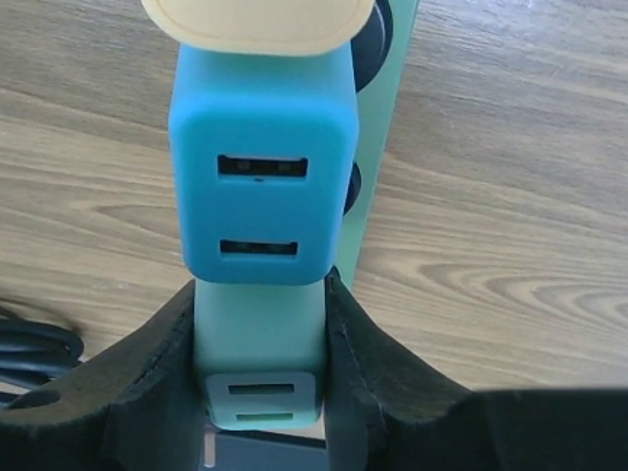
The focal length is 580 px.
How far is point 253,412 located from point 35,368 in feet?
0.544

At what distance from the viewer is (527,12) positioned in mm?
146

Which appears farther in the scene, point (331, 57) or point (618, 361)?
point (618, 361)

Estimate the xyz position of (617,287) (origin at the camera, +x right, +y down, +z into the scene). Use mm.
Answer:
(124, 21, 239)

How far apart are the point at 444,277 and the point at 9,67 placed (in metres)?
0.173

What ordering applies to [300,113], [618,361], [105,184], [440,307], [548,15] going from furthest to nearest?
1. [618,361]
2. [440,307]
3. [105,184]
4. [548,15]
5. [300,113]

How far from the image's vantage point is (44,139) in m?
0.180

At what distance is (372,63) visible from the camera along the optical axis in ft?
0.413

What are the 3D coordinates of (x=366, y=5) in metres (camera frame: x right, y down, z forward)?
(0.006, -0.027, 0.065)

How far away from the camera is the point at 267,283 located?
10.2 cm

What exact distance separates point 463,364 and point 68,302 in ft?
0.631

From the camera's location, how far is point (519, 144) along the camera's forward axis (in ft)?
0.592

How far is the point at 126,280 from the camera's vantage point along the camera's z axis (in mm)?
241

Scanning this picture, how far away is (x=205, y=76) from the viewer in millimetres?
73

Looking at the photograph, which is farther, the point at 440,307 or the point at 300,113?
the point at 440,307

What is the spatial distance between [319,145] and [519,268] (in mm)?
175

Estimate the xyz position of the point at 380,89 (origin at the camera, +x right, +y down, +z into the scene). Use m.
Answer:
(0.016, -0.035, 0.135)

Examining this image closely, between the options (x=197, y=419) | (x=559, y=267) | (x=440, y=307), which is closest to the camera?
(x=197, y=419)

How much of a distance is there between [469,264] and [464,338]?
5.8 centimetres

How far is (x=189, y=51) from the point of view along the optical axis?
0.076 m

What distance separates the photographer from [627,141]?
179 millimetres

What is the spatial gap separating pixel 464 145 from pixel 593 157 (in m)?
0.042

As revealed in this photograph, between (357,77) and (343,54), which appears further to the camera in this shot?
(357,77)
